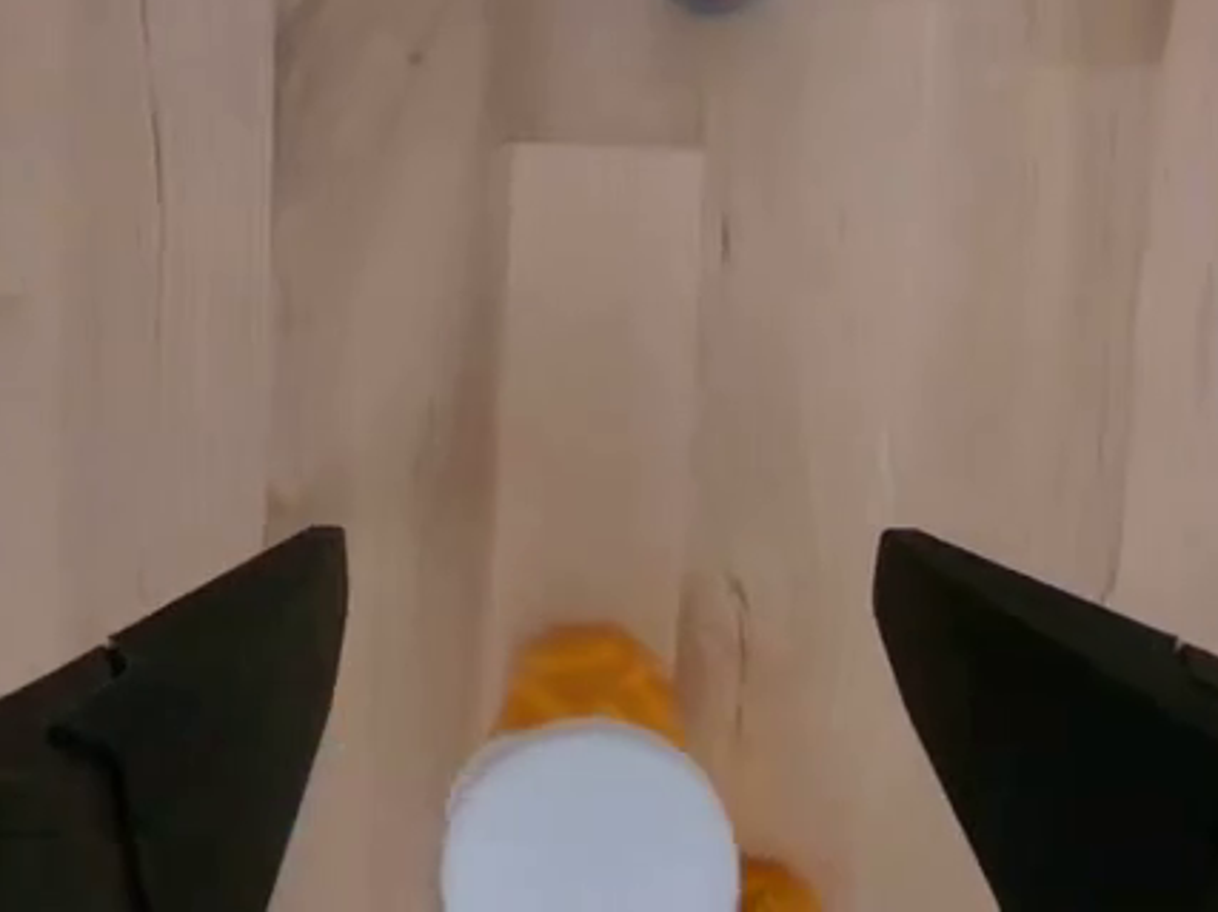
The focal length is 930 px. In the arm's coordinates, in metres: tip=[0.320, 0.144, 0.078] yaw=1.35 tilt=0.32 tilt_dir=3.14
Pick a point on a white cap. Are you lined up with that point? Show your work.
White cap: pixel (586, 805)
Where the gripper would land: (614, 472)
Gap right in the picture ≈ -0.005 m
Gap up in the picture ≈ -0.042 m
Picture right, in the arm's axes = (cos(yaw), sin(yaw)) = (cos(1.35), sin(1.35)) = (0.219, 0.976)
Picture up, in the arm's axes = (-sin(yaw), cos(yaw)) = (-0.976, 0.219)
Move = gap right × picture right + gap up × picture up = -0.005 × (0.219, 0.976) + (-0.042) × (-0.976, 0.219) = (0.040, -0.014) m
Target = tip + move = (0.320, 0.144) + (0.040, -0.014) = (0.360, 0.130) m
Distance to move = √(0.040² + (-0.014)²) = 0.042 m
Lined up (within 0.02 m)? 0.042 ≥ 0.02, so no
